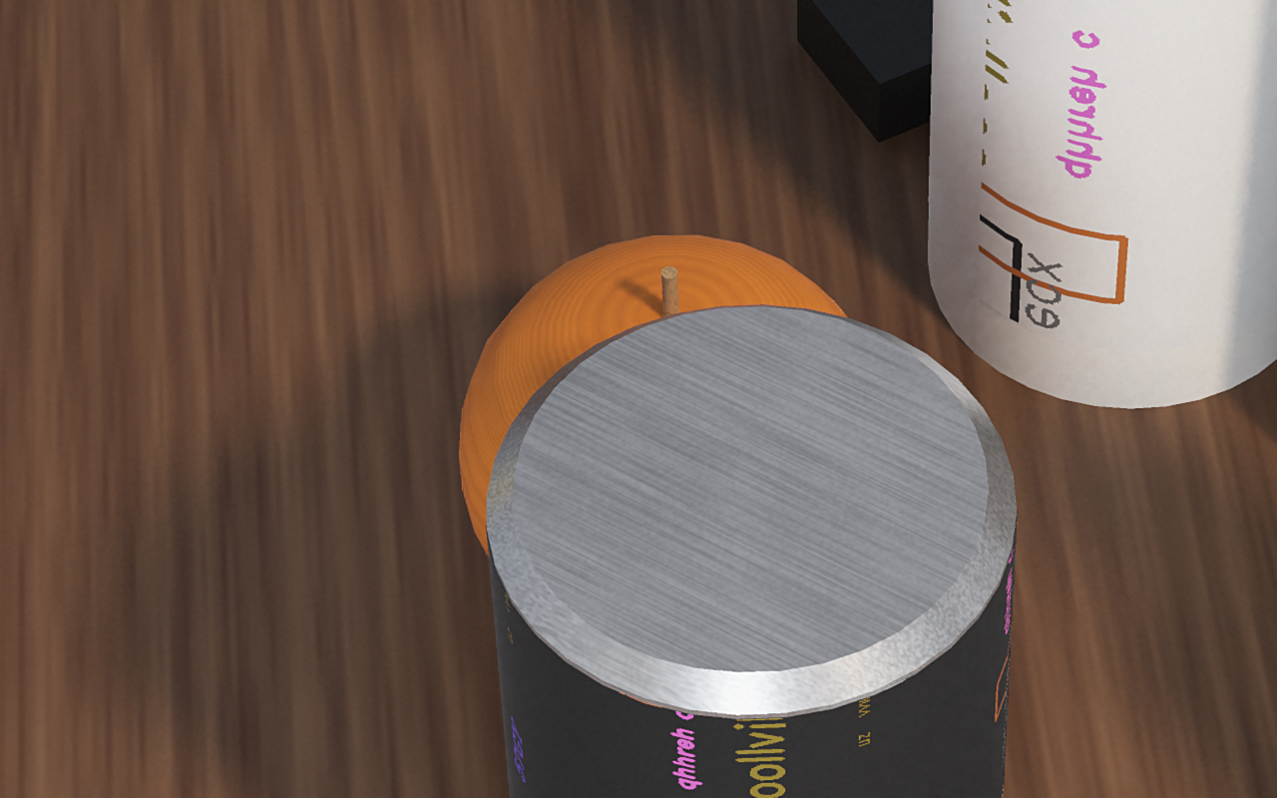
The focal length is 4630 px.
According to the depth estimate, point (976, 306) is 79.5 centimeters from the camera.
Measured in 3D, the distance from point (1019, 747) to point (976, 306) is 8.6 centimeters.
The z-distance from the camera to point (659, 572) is 63.4 centimeters.
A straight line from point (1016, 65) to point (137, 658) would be 17.4 centimeters long.
